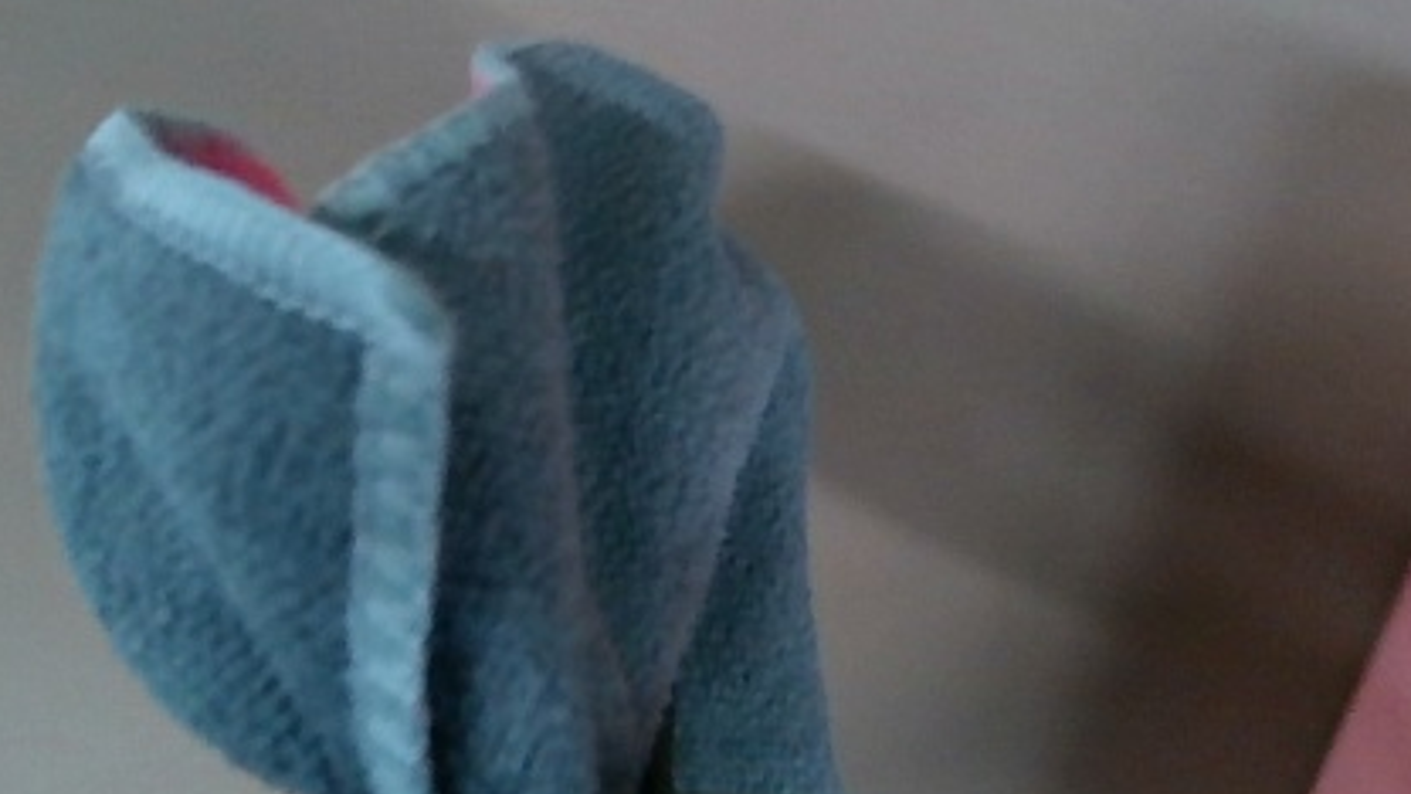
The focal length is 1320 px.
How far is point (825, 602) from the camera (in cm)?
31.7
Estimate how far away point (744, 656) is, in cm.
17.4
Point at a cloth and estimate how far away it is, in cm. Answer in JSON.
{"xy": [422, 463], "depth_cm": 12.5}
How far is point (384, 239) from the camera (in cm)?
13.0
